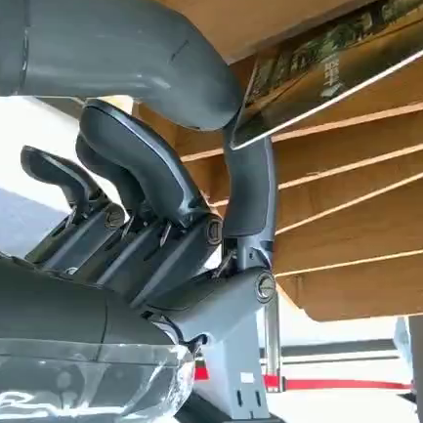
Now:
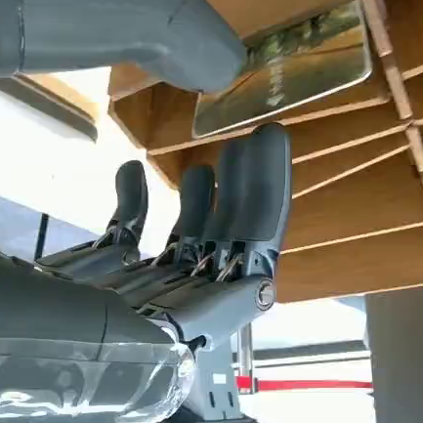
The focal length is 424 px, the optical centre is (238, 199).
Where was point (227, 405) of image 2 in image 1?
[254, 405]
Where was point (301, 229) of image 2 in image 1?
[346, 241]
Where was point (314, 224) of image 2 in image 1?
[360, 236]
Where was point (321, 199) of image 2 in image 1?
[369, 209]
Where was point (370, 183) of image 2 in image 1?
out of view
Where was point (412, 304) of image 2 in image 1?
out of view
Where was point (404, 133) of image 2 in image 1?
out of view
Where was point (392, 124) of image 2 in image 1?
out of view
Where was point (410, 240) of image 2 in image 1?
out of view
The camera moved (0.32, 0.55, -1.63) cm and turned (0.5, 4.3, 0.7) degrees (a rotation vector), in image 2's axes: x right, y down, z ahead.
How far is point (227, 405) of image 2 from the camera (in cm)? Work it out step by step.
Same point in image 1: (254, 405)
Lens distortion: small
With the camera's turn undone = (254, 405) rotated by (-0.5, -4.3, -0.7) degrees = (225, 410)
Shift in y = 410 - 405 = 5 px, too small to triangulate
Depth ≈ 130.6 cm
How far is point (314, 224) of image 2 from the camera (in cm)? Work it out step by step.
Same point in image 1: (360, 236)
Lens distortion: small
With the camera's turn undone = (360, 236) rotated by (-0.5, -4.3, -0.7) degrees = (327, 238)
Shift in y = 238 - 224 = 14 px
Pixels from centre = 238 - 199 = 39 px
Depth = (focal length · move down - pixels from centre · move ahead) / shift = (424 · 0.55 - 39 · (-1.63)) / 14 = (233.2 - (-63.57)) / 14 = 296.77 / 14 = 21.2 cm
